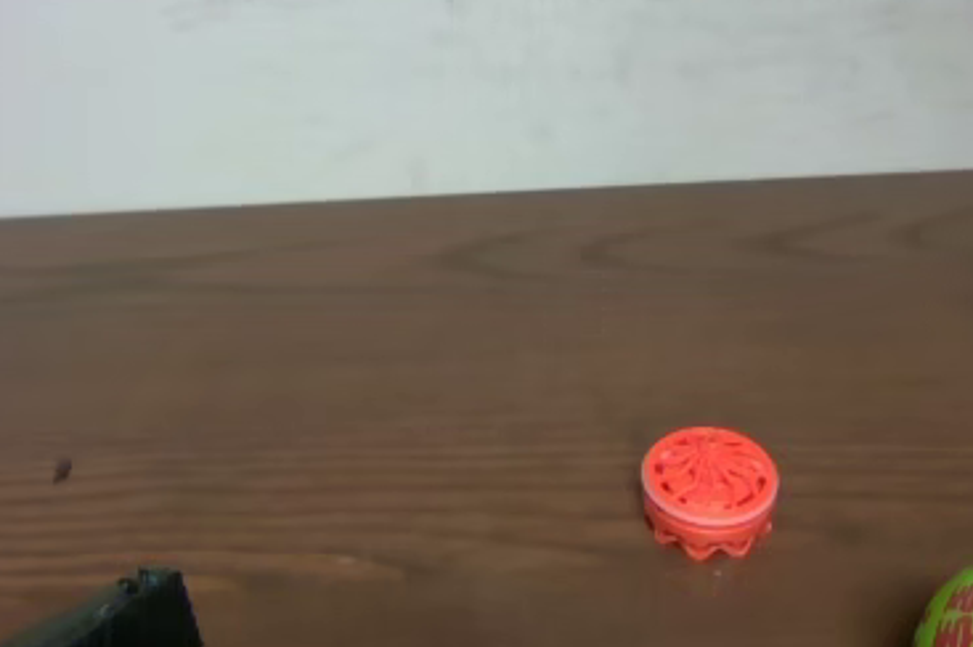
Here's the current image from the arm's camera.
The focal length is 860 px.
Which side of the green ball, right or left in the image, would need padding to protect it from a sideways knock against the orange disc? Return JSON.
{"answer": "left"}
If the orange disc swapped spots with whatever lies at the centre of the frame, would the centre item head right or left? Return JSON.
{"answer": "right"}
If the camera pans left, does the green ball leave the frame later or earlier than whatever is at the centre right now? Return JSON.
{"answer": "earlier"}
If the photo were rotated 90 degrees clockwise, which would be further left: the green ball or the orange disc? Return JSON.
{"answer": "the green ball"}
